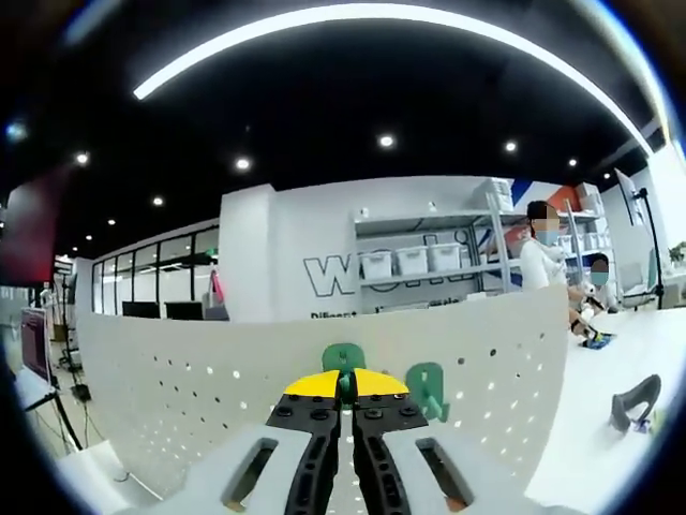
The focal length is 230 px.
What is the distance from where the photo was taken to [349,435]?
125mm

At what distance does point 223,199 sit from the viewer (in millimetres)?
2561

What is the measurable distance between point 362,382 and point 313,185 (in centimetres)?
293.5

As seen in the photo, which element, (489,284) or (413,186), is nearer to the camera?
(489,284)

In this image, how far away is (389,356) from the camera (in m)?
0.130

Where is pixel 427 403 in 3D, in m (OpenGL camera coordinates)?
(0.053, -0.090, -0.121)

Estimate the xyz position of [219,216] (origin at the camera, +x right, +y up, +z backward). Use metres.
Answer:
(-2.167, 0.838, -3.368)

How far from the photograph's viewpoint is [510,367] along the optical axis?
4.74 inches

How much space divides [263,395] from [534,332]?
0.205 metres

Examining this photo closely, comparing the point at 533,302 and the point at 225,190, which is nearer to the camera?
the point at 533,302

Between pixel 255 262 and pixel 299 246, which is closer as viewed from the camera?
pixel 255 262

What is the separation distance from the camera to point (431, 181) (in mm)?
2717

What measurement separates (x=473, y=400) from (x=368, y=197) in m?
2.763

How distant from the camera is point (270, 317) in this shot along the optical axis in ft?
7.578

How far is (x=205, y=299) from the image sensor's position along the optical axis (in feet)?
7.411

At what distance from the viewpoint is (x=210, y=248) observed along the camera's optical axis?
10.537 ft

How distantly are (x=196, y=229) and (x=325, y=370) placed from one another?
162.68 inches

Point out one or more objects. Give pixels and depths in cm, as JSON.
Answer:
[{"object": "green hook", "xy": [343, 357], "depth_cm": 12.7}, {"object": "white perforated mounting plate", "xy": [193, 376], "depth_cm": 13.8}]
